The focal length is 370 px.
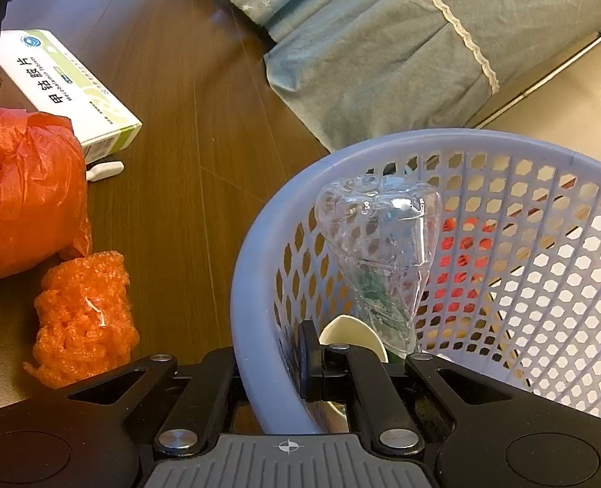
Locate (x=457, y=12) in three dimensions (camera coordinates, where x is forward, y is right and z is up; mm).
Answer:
(579, 308, 449)

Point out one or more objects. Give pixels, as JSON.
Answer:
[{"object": "lilac mesh basket", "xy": [490, 154]}, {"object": "crushed clear bottle", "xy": [382, 238]}]

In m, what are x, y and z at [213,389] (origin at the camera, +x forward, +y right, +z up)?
(0.074, -0.018, -0.031)

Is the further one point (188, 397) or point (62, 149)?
point (62, 149)

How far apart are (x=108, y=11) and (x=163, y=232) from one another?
0.333m

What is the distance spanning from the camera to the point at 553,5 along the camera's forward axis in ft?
1.688

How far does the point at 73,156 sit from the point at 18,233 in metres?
0.044

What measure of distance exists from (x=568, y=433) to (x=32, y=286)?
0.222 m

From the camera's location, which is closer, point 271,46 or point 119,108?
point 119,108

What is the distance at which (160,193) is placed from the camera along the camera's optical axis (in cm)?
28.6

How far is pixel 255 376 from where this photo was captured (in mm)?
82

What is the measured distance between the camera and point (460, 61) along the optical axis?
24.36 inches

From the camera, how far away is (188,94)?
404 mm

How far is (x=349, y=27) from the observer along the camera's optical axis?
640 millimetres

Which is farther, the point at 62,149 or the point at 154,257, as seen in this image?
the point at 154,257

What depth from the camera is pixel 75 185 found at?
0.142 metres

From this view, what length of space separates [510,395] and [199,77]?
502mm

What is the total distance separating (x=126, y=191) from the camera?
0.255 meters
